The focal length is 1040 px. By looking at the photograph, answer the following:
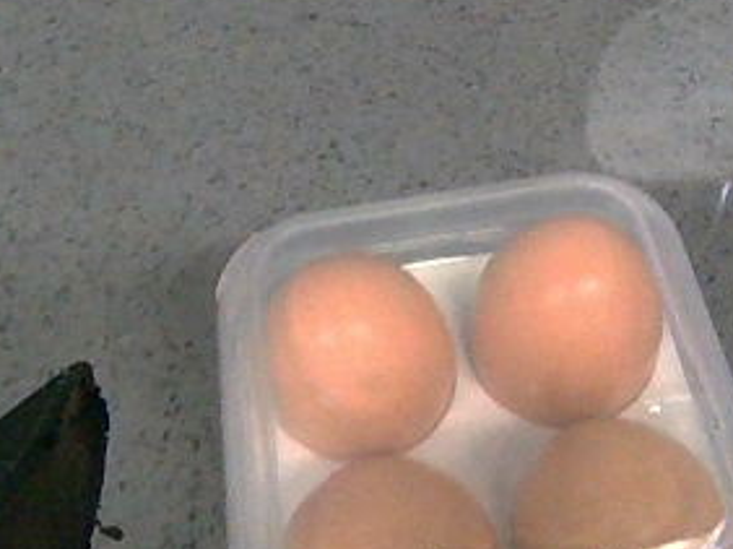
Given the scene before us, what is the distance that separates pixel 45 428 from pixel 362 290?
0.122 m

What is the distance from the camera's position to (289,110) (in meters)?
0.319

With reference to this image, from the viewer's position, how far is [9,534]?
0.083 m

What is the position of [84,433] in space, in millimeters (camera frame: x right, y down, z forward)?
(-25, 14, 96)

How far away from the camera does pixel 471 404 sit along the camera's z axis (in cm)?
21.6

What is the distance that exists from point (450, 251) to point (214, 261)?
93mm

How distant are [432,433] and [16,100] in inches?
7.45

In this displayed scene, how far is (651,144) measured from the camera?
0.308 meters

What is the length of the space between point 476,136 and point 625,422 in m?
0.134

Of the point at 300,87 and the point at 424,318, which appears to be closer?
the point at 424,318

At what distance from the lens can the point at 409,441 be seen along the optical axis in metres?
0.206

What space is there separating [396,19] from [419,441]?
17.8cm

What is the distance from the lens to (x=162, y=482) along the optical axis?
253mm

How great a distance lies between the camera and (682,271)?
0.222 m

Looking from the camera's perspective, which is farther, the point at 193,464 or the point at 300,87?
the point at 300,87

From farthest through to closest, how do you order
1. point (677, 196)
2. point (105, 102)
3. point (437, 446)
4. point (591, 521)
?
point (105, 102), point (677, 196), point (437, 446), point (591, 521)

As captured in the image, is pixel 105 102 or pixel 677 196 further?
pixel 105 102

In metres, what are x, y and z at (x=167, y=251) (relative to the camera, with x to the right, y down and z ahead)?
(-0.055, -0.007, 0.292)

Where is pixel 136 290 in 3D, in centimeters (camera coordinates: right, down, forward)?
(-6.1, 0.4, 28.5)

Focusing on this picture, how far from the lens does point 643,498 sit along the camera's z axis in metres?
0.187

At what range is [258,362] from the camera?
205 mm

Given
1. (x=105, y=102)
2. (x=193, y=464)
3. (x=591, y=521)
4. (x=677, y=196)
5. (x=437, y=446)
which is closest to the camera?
(x=591, y=521)

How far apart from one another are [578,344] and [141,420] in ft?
0.372
